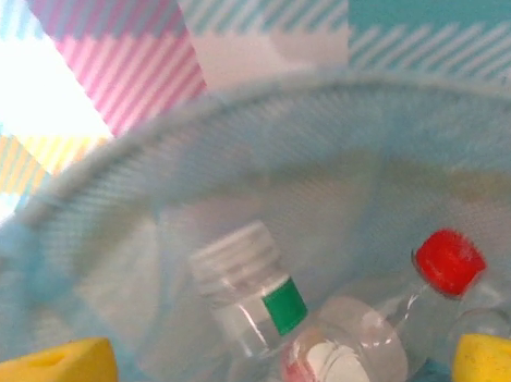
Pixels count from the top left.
Distance of the bag at (370,174) from the gripper fingertips?
Answer:
roughly 11.0 centimeters
Distance of the green label at (286,306) from the gripper fingertips?
Answer:
roughly 9.7 centimeters
